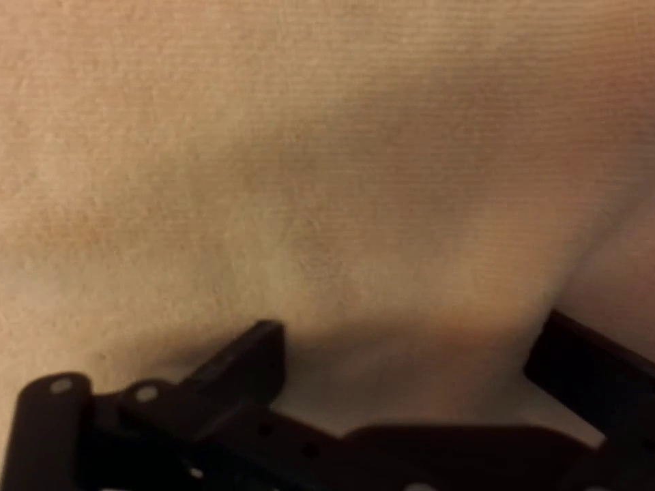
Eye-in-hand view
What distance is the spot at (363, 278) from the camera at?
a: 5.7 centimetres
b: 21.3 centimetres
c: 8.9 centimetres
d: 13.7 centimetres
d

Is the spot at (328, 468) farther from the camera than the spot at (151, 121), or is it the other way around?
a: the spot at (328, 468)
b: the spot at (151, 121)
b

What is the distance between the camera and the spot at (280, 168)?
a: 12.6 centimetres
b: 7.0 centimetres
a

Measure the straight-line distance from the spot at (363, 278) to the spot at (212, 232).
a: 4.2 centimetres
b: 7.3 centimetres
a

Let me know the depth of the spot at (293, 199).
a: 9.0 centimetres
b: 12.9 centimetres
b

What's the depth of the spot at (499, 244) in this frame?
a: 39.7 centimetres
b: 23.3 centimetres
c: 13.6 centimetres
c

